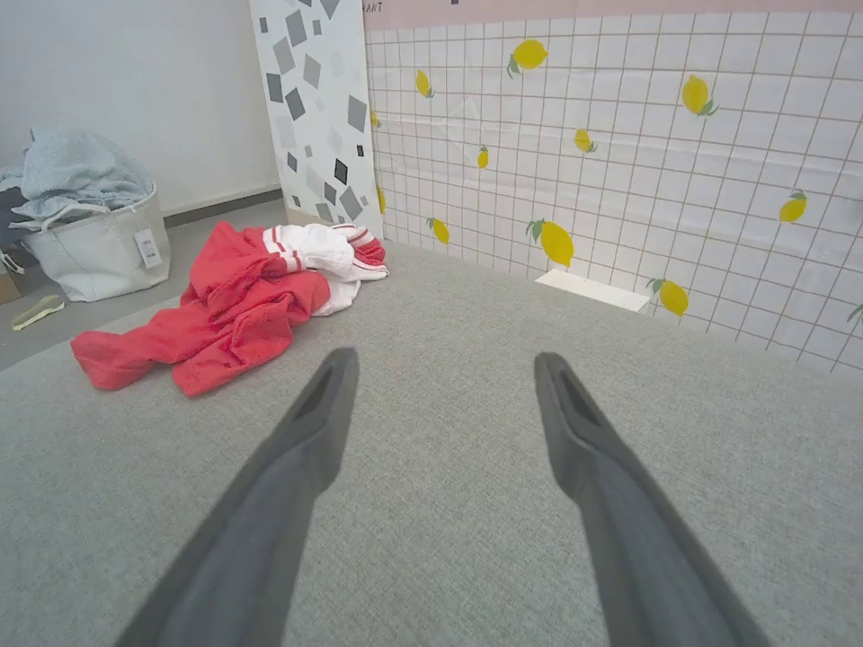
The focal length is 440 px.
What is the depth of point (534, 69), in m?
0.850
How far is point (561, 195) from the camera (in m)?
0.921
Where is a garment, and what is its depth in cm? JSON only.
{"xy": [252, 295], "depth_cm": 35.5}
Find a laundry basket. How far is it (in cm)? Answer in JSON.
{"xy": [103, 254], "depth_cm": 126.8}
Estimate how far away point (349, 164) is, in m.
1.343
